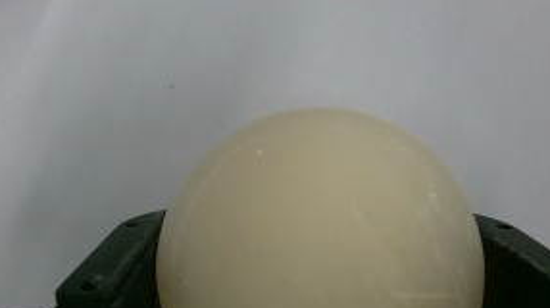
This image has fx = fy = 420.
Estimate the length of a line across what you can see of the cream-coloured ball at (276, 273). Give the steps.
Real size ≈ 6.2 cm
Edge pixels: (158, 273), (481, 273)
Size in the image = 481 − 158 = 323 px
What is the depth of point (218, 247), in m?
0.076
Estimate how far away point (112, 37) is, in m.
0.120
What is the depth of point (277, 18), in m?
0.120
